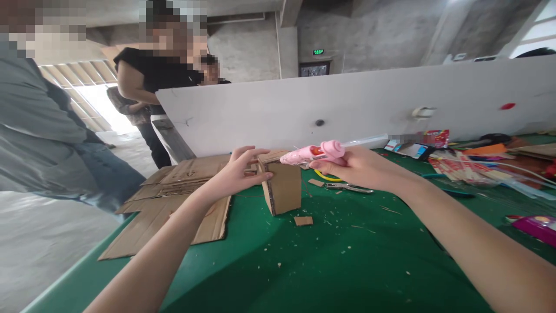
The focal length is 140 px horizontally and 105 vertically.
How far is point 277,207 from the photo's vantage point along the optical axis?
12.93 inches

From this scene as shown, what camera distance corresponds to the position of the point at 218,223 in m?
0.327

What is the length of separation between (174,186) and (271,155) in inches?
15.26

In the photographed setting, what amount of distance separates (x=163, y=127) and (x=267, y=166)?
0.529m

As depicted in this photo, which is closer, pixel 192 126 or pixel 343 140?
pixel 192 126

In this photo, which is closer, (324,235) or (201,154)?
(324,235)

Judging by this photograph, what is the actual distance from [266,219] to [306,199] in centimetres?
12.9

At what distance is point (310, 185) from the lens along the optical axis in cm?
44.3

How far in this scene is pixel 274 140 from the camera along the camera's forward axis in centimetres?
54.8

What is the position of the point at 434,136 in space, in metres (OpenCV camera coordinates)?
(0.670, -0.115, 0.576)

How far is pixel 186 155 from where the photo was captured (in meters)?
0.604

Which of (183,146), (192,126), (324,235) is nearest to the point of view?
(324,235)

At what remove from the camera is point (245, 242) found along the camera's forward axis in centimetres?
28.3

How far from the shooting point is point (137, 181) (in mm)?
657

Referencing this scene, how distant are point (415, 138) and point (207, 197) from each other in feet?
2.690

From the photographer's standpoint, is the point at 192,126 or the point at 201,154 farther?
the point at 201,154

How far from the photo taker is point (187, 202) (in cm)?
21.2

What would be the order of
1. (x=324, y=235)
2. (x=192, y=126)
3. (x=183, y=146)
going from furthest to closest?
(x=183, y=146) → (x=192, y=126) → (x=324, y=235)

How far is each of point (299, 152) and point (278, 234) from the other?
25.2 centimetres

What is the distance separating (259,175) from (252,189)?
0.224 m

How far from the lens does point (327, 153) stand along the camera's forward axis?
6.76 inches

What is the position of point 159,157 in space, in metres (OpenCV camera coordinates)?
(-1.466, 0.009, 1.712)

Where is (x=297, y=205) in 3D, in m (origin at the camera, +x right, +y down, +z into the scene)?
(0.052, 0.164, 0.349)
